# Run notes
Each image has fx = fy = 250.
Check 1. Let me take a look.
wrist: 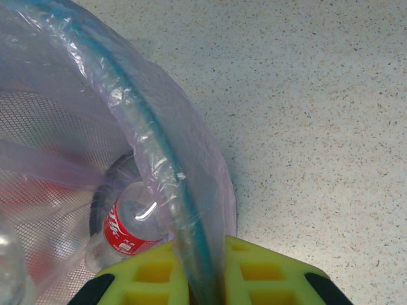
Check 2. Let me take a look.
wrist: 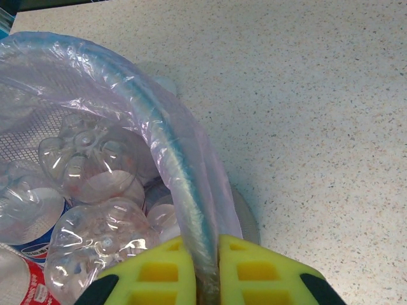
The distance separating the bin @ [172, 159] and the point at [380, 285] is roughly 32.3 cm.
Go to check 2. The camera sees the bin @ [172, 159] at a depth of 8.6 cm.
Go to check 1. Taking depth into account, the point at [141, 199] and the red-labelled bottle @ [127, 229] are 2.9 cm apart.
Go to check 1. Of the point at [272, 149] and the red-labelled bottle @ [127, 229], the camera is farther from the point at [272, 149].
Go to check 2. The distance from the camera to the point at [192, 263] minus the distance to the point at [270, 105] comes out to -30.4 cm.
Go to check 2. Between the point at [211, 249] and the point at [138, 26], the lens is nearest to the point at [211, 249].
